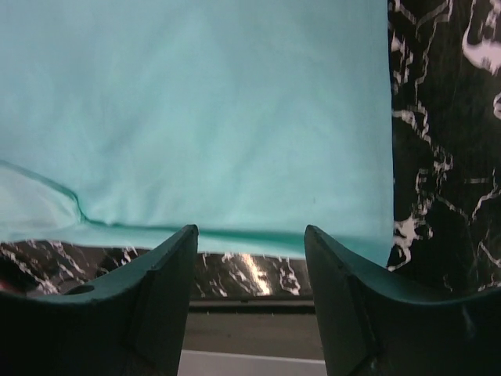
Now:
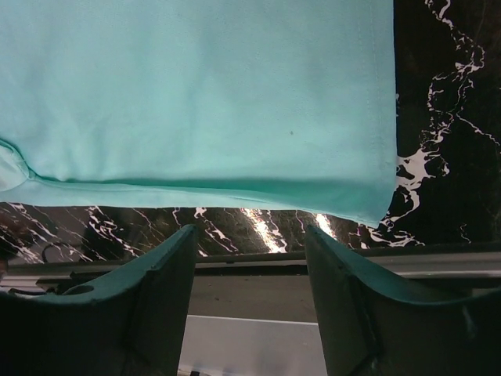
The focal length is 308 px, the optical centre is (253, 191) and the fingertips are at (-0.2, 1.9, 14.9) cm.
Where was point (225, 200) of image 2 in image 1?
[254, 250]
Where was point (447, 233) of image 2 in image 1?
[434, 282]
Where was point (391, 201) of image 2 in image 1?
[389, 255]
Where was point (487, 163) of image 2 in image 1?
[460, 230]
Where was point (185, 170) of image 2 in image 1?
[222, 222]
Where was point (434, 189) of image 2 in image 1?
[422, 248]
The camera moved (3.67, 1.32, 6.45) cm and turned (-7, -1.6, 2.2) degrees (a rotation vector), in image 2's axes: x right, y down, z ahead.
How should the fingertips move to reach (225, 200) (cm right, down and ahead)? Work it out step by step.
In image 1: (254, 250)
Lens distortion: small
Corrected for the turn = (254, 250) rotated by (7, 1.6, -2.2) degrees = (264, 211)
Parallax in x = 264 - 225 = 39 px
Pixels from centre = 264 - 253 = 11 px
Depth = (focal length * move right - pixels from centre * move ahead) / parallax = (308 * 3.67 - 11 * 6.45) / 39 = (1130.36 - 70.95) / 39 = 1059.41 / 39 = 27.2 cm
Right of the camera = (x - centre x) * depth / focal length = (225 - 253) * 27.2 / 308 = -2.5 cm
Down from the camera = (y - centre y) * depth / focal length = (200 - 191) * 27.2 / 308 = 0.8 cm
From the fingertips = (right, down, depth) - fingertips = (-2.5, 0.8, 27.2) - (-0.2, 1.9, 14.9) = (-2.3, -1.1, 12.3) cm
Is that point where the fingertips would close? no
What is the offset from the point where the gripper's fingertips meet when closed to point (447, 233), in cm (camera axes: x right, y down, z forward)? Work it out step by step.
In image 1: (434, 282)
Lens distortion: small
Corrected for the turn = (434, 282) rotated by (7, 1.6, -2.2) degrees = (443, 236)
Parallax in x = 443 - 447 = -4 px, too small to triangulate
Estimated depth: about 25.2 cm
Right of the camera: about 16.1 cm
Down from the camera: about 3.5 cm
From the fingertips = (right, down, depth) - fingertips = (16.1, 3.5, 25.2) - (-0.2, 1.9, 14.9) = (16.3, 1.6, 10.3) cm
Is that point where the fingertips would close? no
